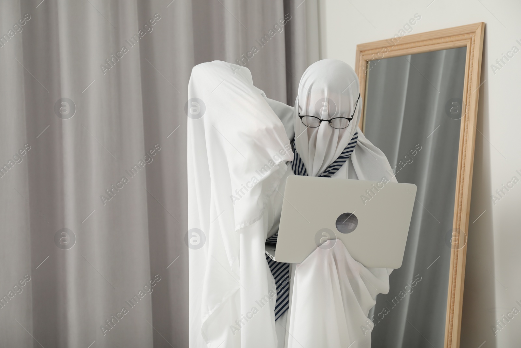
The distance separating the laptop @ (345, 219) and the navy and white striped tie @ (284, 267) is roughly 0.7 ft.
In the real scene, pixel (513, 284) and the black eyeglass frame @ (330, 119) are separated by 3.0 ft, point to point.
The range from the camera to the black eyeglass frame @ (330, 119) is 4.3 ft.
In this image, the depth of the laptop @ (345, 219) is roughly 4.0 ft.
As the crow flies, pixel (509, 245) to pixel (308, 219) is 2.9 ft.
Of pixel (308, 219) and pixel (509, 245), the camera is farther from pixel (509, 245).
